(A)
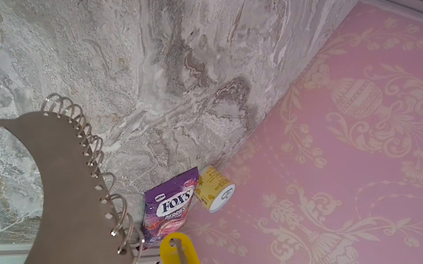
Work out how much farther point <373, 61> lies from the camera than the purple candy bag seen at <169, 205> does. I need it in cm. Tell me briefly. By about 21.3 centimetres.
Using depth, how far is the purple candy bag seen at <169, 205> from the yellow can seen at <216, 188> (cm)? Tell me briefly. 10.8 centimetres or so.
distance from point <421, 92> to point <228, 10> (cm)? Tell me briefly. ~50.2 centimetres
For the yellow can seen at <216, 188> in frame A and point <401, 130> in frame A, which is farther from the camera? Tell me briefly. My answer is point <401, 130> in frame A.
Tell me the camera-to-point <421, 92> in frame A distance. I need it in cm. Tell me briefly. That's 72.3 centimetres.
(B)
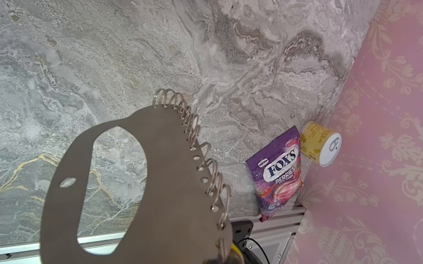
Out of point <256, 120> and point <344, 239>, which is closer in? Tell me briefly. Point <256, 120> is in front.
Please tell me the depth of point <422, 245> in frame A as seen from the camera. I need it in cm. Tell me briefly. Around 64.7 centimetres.
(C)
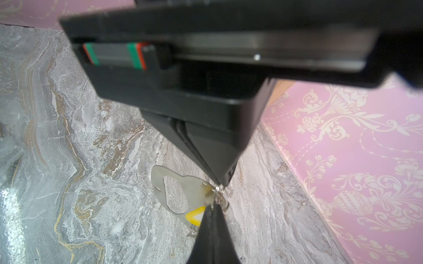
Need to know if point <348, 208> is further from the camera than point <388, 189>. Yes
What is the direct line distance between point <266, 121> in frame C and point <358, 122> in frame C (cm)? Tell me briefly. Somewhere around 29.9 centimetres.
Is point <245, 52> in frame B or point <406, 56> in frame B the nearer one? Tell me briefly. Point <245, 52> in frame B is closer.
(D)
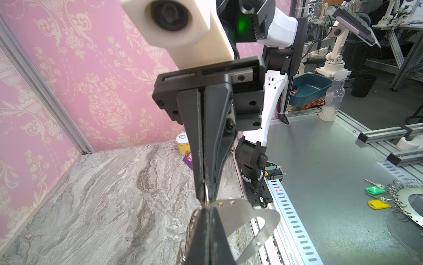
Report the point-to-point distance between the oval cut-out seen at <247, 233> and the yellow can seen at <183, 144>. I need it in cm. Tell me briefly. Best guess: 36.2 centimetres.
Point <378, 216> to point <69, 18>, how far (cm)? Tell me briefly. Just about 107.0 centimetres.
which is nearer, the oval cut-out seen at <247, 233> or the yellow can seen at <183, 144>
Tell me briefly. Should be the oval cut-out.
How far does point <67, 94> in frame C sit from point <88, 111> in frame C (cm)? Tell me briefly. Looks like 5.9 centimetres.
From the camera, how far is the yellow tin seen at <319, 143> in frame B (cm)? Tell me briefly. Looks like 56.4 centimetres.
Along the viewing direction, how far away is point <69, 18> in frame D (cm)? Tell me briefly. Approximately 50.0 centimetres.
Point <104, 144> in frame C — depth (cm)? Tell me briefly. It's about 33.8 centimetres away.
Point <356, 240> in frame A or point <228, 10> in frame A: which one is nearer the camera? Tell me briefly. point <228, 10> in frame A
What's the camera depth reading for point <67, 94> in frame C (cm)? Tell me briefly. It's about 35.1 centimetres away.
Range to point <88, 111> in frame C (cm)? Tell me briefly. The depth is 35.5 centimetres.
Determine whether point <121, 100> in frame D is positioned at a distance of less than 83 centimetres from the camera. Yes
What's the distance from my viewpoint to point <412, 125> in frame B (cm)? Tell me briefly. Point <412, 125> in frame B sits about 58.6 centimetres away.
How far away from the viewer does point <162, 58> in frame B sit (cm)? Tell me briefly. Somewhere near 35.6 centimetres.
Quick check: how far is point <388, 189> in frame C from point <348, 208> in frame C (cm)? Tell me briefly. Best guess: 13.3 centimetres.
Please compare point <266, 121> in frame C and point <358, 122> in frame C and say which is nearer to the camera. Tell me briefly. Point <358, 122> in frame C, by the look of it.
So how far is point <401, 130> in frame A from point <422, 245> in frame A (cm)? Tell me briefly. They're about 21.1 centimetres apart.
